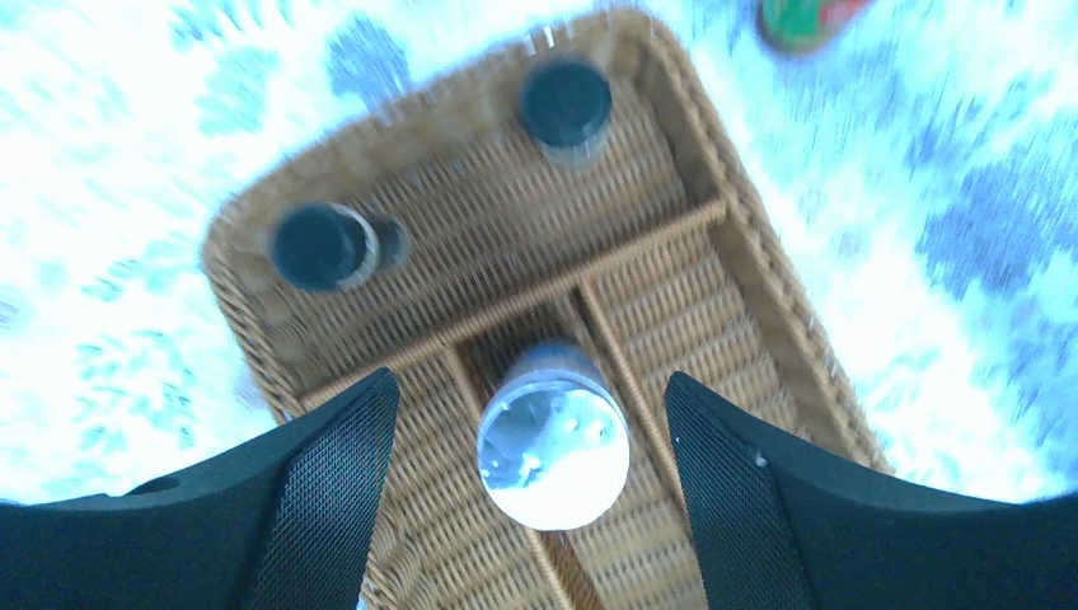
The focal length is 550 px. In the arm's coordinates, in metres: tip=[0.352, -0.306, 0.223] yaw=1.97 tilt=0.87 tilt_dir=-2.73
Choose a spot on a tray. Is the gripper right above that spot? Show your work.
Tray: at (615, 254)
Where the gripper would land: (542, 341)
Error right in the image ≈ 0.039 m
Error up in the image ≈ 0.049 m
Image right, in the arm's axes = (cos(yaw), sin(yaw)) = (cos(1.97), sin(1.97)) = (-0.389, 0.921)
Image up, in the arm's axes = (-sin(yaw), cos(yaw)) = (-0.921, -0.389)
Move = error right × image right + error up × image up = 0.039 × (-0.389, 0.921) + 0.049 × (-0.921, -0.389) = (-0.060, 0.017) m
New position = tip + move = (0.352, -0.306) + (-0.060, 0.017) = (0.292, -0.289) m
Length of the move = √((-0.060)² + 0.017²) = 0.062 m
Lined up (within 0.02 m)? 0.062 ≥ 0.02, so no
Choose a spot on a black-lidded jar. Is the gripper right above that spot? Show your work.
Black-lidded jar: at (567, 98)
Where the gripper would land: (542, 341)
Error right in the image ≈ 0.012 m
Error up in the image ≈ 0.111 m
Image right, in the arm's axes = (cos(yaw), sin(yaw)) = (cos(1.97), sin(1.97)) = (-0.389, 0.921)
Image up, in the arm's axes = (-sin(yaw), cos(yaw)) = (-0.921, -0.389)
Move = error right × image right + error up × image up = 0.012 × (-0.389, 0.921) + 0.111 × (-0.921, -0.389) = (-0.107, -0.032) m
New position = tip + move = (0.352, -0.306) + (-0.107, -0.032) = (0.245, -0.338) m
Length of the move = √((-0.107)² + (-0.032)²) = 0.112 m
Lined up (within 0.02 m)? 0.112 ≥ 0.02, so no
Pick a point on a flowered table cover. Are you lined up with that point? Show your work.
Flowered table cover: at (904, 132)
Where the gripper would land: (542, 341)
Error right in the image ≈ 0.231 m
Error up in the image ≈ 0.133 m
Image right, in the arm's axes = (cos(yaw), sin(yaw)) = (cos(1.97), sin(1.97)) = (-0.389, 0.921)
Image up, in the arm's axes = (-sin(yaw), cos(yaw)) = (-0.921, -0.389)
Move = error right × image right + error up × image up = 0.231 × (-0.389, 0.921) + 0.133 × (-0.921, -0.389) = (-0.212, 0.161) m
New position = tip + move = (0.352, -0.306) + (-0.212, 0.161) = (0.140, -0.145) m
Length of the move = √((-0.212)² + 0.161²) = 0.266 m
Lined up (within 0.02 m)? 0.266 ≥ 0.02, so no
